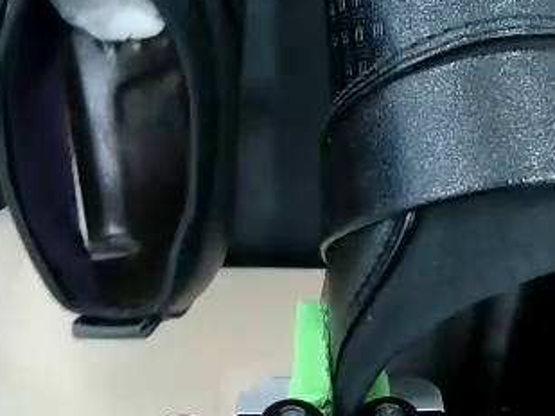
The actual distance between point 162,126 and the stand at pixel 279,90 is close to two inches.
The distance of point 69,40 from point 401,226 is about seven inches.
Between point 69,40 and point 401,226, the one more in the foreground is point 401,226.
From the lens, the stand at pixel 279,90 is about ten inches away.
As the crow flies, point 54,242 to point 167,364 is six inches.
